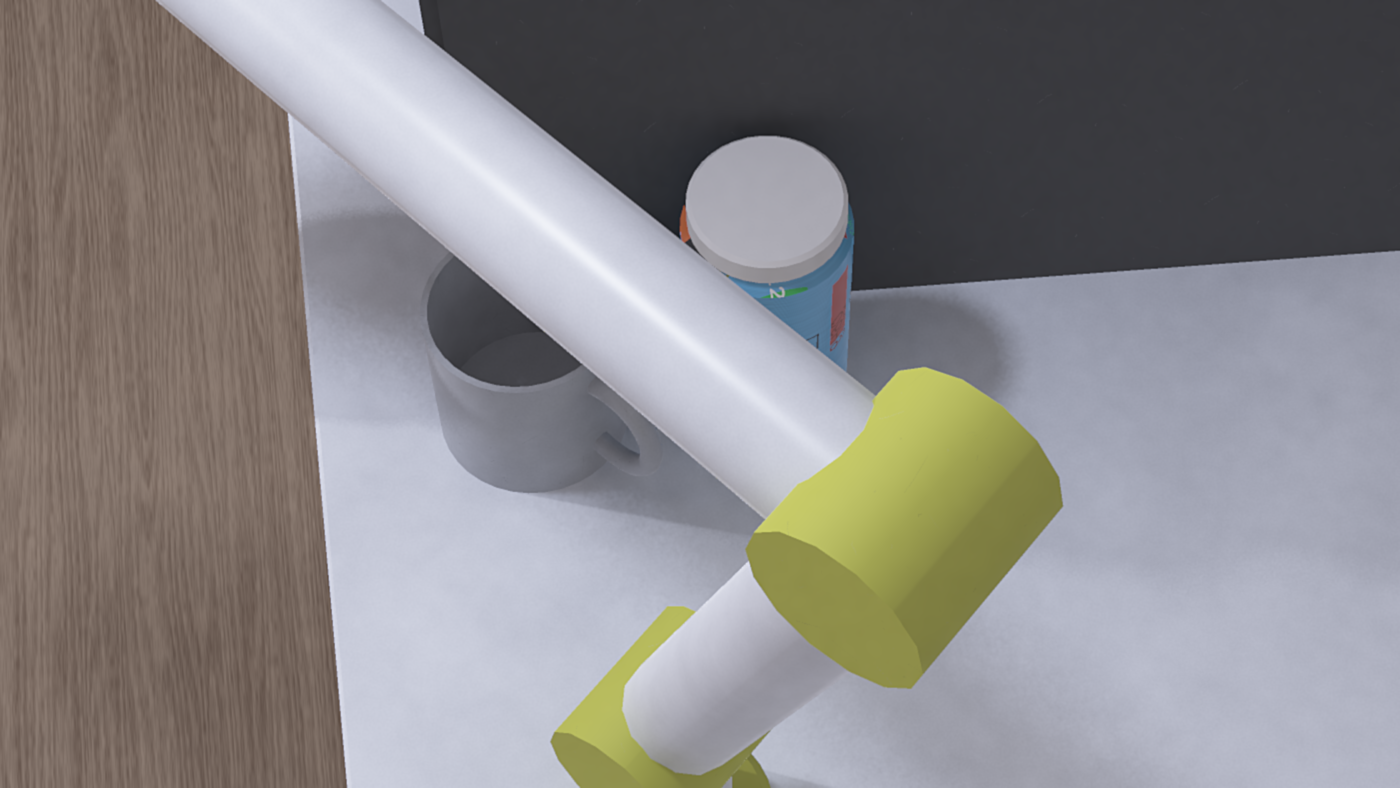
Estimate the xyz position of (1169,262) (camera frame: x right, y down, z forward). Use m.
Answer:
(0.221, -0.062, 1.257)

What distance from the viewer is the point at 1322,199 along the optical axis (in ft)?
4.009

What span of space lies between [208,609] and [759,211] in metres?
1.015

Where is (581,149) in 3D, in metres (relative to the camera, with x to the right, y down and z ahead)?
(-0.051, -0.105, 1.147)

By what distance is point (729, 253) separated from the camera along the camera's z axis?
3.607 ft

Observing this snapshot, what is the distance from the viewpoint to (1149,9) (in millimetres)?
1095

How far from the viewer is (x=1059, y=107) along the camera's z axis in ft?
3.764

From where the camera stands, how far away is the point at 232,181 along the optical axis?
2.222 m

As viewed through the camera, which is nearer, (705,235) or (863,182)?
(705,235)

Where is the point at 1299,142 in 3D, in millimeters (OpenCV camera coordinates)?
(266, -112, 1182)

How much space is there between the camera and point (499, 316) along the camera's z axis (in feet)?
4.025

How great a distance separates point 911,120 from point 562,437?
0.205 metres

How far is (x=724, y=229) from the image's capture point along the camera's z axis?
1106 mm

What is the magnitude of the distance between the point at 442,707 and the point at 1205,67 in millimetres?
426

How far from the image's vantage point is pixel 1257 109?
1159mm

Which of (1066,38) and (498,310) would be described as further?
(498,310)

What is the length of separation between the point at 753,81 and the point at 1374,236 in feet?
1.079

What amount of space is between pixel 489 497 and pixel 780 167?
20.8 cm

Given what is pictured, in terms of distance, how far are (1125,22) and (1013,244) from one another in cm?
16.1

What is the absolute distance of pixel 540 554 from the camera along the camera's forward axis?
1.188 m

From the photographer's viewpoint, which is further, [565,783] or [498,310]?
[498,310]
